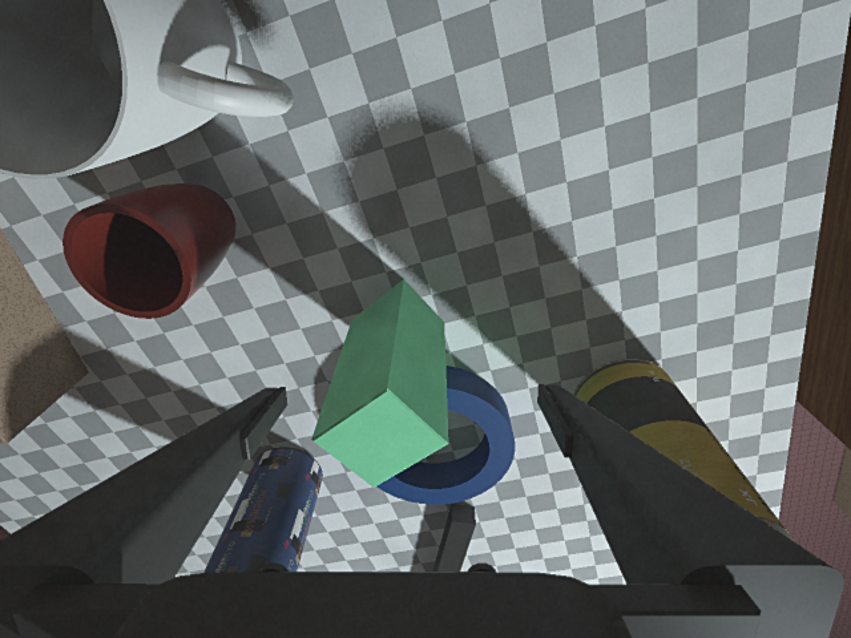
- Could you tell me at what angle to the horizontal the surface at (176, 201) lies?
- around 87°
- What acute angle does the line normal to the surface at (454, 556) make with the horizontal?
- around 90°
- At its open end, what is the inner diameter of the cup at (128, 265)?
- around 5 centimetres
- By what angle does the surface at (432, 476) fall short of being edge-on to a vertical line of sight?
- around 0°
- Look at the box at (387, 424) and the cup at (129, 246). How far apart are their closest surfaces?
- around 8 centimetres
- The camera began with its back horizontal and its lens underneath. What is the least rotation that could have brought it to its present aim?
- around 30°
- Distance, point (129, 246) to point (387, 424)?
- around 16 centimetres
